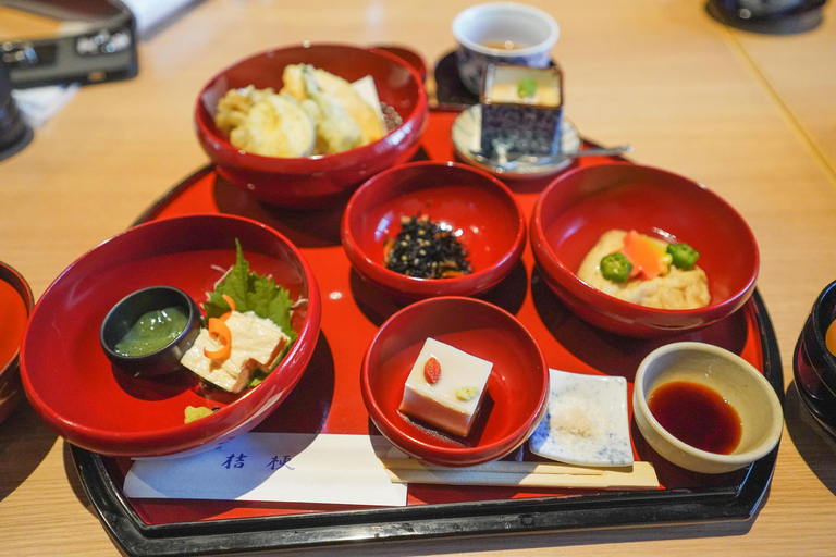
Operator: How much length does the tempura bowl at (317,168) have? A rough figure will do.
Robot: About 16 cm
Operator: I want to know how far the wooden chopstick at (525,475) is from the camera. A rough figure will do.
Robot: About 31 cm
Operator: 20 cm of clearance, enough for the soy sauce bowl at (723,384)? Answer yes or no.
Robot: Yes
